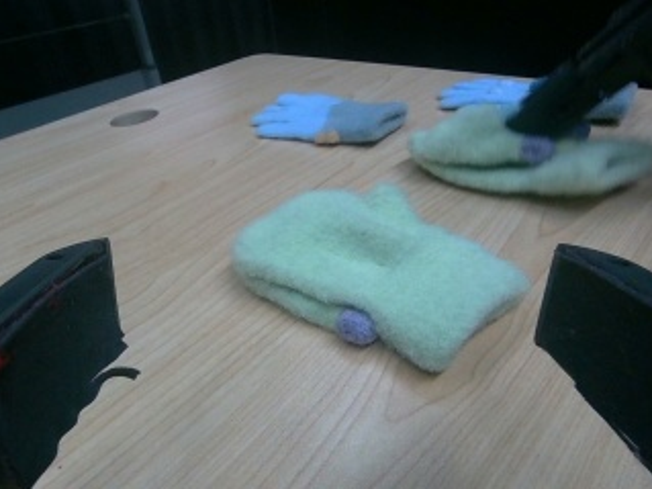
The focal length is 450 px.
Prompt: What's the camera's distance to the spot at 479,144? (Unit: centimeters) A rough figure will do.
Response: 25 centimeters, roughly.

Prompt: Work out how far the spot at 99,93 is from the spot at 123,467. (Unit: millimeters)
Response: Looks like 1617 millimeters.

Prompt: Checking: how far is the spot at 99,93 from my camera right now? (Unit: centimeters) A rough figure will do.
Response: Around 146 centimeters.

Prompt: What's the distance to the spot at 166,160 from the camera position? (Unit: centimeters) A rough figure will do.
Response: Maybe 34 centimeters.

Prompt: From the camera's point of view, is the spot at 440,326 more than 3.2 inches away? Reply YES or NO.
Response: YES

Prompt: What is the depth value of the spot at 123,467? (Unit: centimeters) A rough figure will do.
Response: Roughly 14 centimeters.

